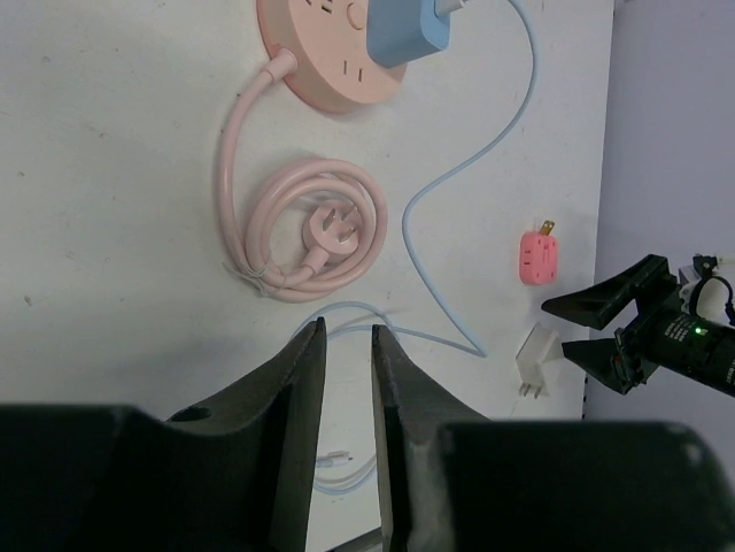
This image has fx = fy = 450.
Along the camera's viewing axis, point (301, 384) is 93 millimeters out.
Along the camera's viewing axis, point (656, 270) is 442 millimeters out.
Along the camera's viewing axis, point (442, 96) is 377 millimeters out.
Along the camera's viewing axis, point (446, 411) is 79 millimeters out.
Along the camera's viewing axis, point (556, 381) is 584 millimeters out.
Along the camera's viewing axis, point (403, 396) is 87 millimeters out.
